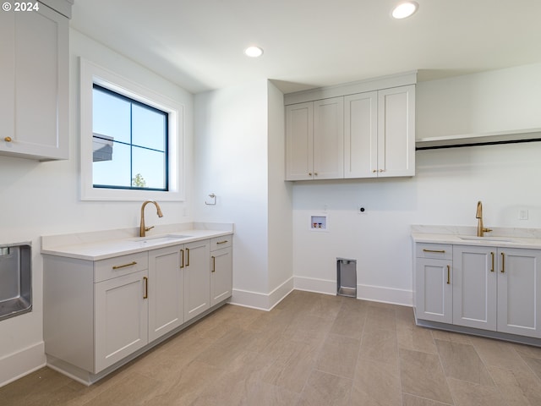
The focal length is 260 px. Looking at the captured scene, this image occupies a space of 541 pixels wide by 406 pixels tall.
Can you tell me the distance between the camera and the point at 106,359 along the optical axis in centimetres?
175

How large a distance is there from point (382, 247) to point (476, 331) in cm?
117

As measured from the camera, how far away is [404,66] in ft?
8.86

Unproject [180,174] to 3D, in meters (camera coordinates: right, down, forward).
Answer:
(-1.11, -0.35, 3.20)

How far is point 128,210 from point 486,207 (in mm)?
3744

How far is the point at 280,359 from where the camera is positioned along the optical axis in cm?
204

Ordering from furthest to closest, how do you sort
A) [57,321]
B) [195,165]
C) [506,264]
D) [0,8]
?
1. [195,165]
2. [506,264]
3. [57,321]
4. [0,8]

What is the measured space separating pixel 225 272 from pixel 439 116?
308 cm

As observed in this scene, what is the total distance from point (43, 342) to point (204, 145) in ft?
7.96

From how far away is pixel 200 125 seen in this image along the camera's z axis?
3.37 m

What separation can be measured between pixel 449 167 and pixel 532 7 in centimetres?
149

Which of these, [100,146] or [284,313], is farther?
[284,313]

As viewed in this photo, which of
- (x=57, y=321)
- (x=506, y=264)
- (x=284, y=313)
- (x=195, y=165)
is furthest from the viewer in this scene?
(x=195, y=165)

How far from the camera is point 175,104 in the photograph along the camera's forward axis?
3.12 m

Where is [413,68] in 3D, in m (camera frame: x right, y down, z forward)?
(1.52, -1.42, 2.75)

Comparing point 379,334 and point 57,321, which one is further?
point 379,334

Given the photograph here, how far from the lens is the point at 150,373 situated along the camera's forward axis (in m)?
1.86

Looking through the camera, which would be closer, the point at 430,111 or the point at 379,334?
the point at 379,334

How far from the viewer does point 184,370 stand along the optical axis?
1892 mm

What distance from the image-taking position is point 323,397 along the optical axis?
1633 mm

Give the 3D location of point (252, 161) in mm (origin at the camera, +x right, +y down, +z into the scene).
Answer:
(-213, -481, 3053)

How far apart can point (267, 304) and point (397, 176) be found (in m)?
2.06

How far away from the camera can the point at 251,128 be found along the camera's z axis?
3062 millimetres
